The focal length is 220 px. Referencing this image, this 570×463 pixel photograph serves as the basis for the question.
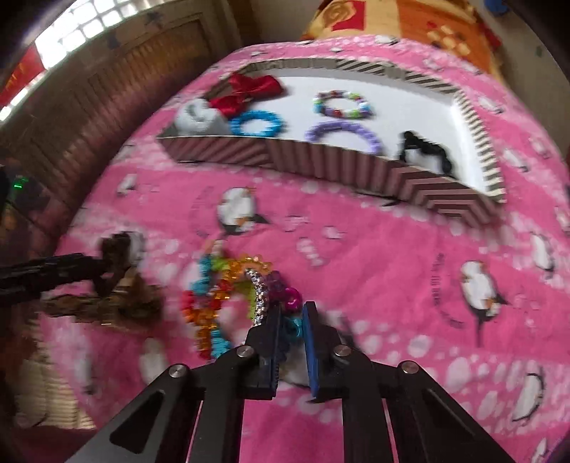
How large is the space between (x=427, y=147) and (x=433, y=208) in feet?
0.222

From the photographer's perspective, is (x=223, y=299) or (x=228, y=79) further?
(x=228, y=79)

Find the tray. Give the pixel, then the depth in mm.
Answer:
(320,167), 148 mm

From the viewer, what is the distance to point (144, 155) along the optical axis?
0.244 meters

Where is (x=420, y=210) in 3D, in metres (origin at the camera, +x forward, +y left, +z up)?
(0.137, -0.098, 0.031)

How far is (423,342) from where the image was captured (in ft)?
0.335

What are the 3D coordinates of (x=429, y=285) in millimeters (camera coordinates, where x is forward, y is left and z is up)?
(115, -89, -21)

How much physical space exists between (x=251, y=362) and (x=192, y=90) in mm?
455

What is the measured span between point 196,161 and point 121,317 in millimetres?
167

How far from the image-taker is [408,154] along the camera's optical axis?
160mm

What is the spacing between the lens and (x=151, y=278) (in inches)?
6.02

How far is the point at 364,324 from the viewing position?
0.376 ft

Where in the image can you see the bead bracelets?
(228, 299)

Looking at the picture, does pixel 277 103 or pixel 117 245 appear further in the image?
pixel 277 103

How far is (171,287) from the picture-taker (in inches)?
5.75

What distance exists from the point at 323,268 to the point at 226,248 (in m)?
0.069

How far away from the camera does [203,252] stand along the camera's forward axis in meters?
0.154

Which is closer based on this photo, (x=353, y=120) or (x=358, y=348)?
(x=358, y=348)

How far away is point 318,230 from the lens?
145 millimetres
